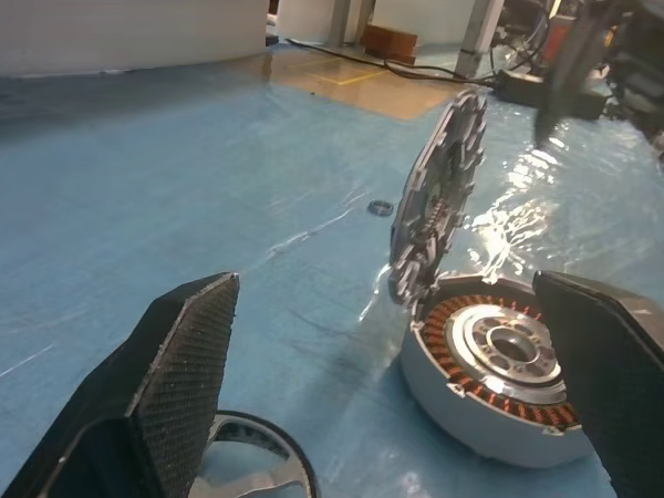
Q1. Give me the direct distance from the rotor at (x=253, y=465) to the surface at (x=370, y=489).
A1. 4.3 cm

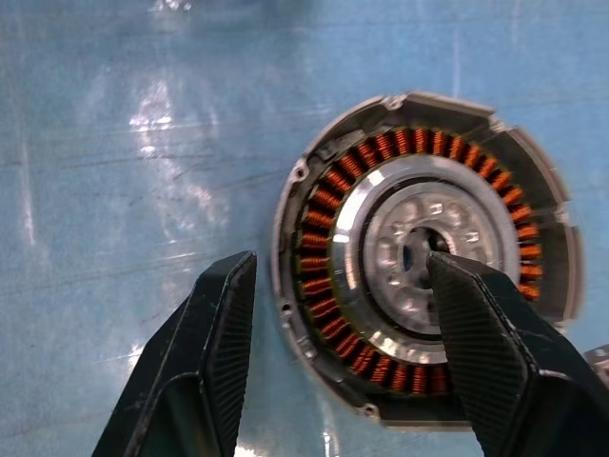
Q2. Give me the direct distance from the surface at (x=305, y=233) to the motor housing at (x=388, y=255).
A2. 2.4 cm

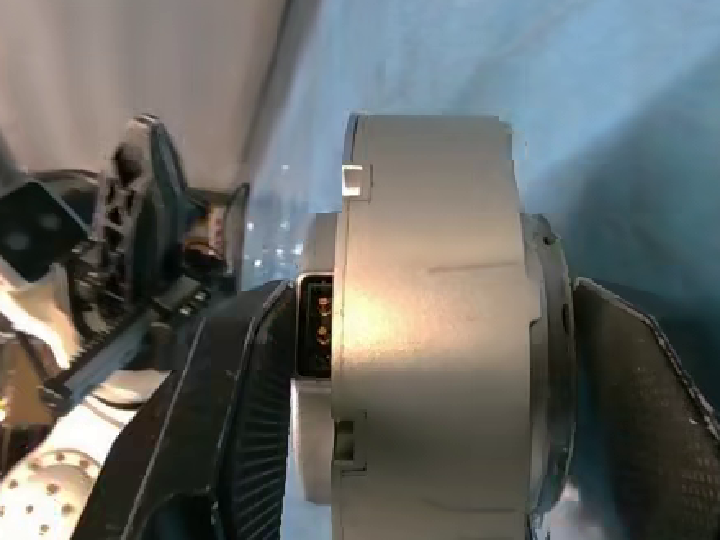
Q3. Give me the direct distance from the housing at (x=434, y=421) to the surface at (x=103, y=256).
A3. 19.1 cm

